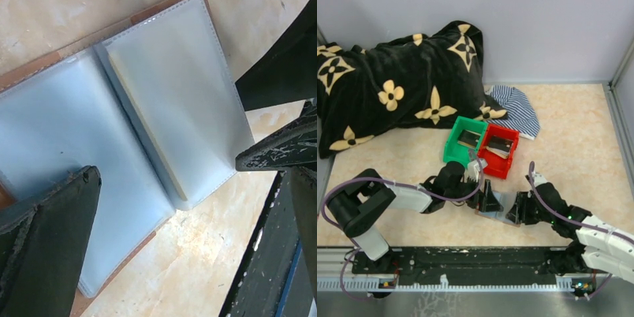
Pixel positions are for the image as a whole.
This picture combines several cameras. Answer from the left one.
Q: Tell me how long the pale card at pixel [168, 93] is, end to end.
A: 9.5 cm.
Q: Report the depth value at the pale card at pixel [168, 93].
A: 17.0 cm from the camera.
